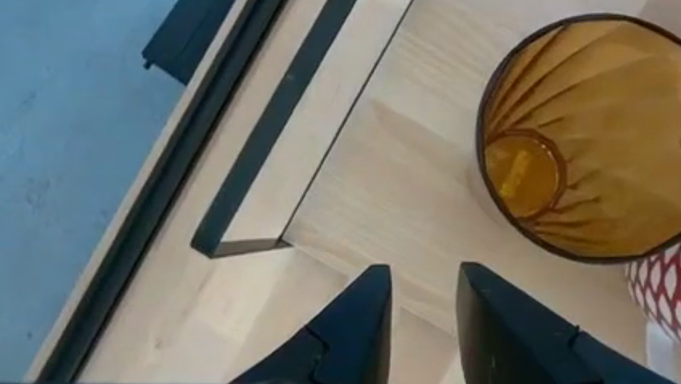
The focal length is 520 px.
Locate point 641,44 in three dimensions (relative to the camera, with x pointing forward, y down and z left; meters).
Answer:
(0.178, -0.053, -0.108)

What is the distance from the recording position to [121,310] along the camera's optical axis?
409 mm

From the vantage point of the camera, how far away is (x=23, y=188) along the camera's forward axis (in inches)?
53.76

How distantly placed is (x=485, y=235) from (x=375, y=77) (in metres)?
0.13

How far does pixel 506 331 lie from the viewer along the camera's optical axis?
0.240 ft

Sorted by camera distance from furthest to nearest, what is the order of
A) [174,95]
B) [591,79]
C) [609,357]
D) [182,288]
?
[174,95] > [182,288] > [591,79] > [609,357]

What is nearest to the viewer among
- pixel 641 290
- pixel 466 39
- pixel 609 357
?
pixel 609 357

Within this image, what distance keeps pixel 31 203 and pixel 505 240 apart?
4.440ft

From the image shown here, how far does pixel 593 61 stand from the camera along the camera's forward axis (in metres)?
0.20

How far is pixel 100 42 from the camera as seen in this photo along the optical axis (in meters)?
1.36

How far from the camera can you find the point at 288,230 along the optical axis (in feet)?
1.15

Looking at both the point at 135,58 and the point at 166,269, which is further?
the point at 135,58

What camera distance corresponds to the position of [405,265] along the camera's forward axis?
341 mm

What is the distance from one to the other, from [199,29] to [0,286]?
979mm

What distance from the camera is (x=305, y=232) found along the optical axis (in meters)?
0.35

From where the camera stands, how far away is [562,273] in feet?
1.07

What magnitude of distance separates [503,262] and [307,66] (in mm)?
192

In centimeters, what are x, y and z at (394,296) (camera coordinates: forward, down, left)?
(34.1, 6.9, -3.6)

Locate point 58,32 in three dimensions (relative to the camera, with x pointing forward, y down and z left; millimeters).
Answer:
(1382, -407, 718)

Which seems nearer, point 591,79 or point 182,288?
point 591,79

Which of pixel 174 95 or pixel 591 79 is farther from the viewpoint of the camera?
pixel 174 95

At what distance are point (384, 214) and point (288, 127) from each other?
14.0cm

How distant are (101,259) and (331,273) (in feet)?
0.57
